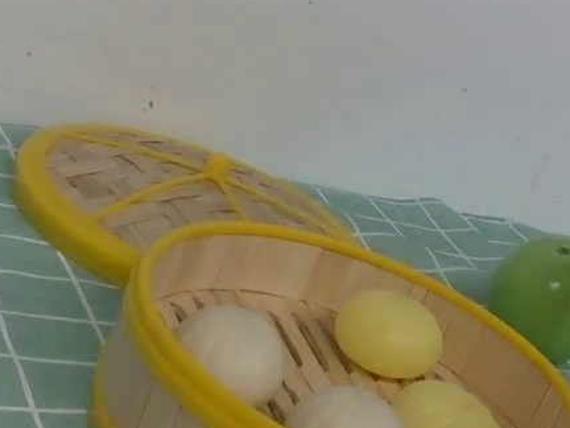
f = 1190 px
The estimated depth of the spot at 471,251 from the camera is 87.9 centimeters.
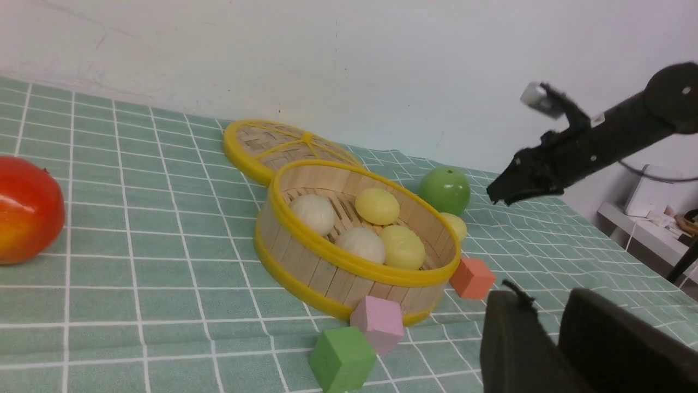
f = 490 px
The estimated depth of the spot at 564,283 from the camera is 73.1 centimeters.
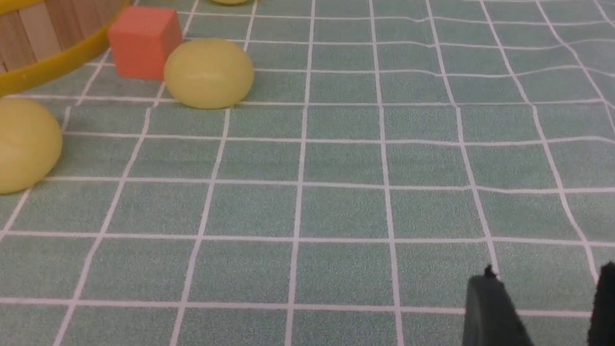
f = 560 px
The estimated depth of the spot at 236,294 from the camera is 25.5 centimeters.
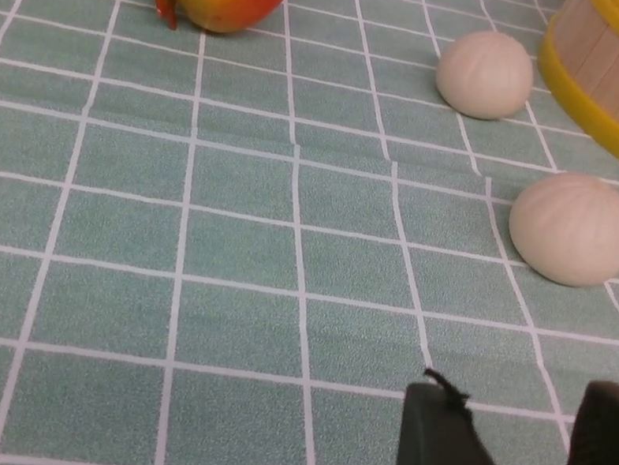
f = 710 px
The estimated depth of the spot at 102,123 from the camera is 30.1 centimeters.
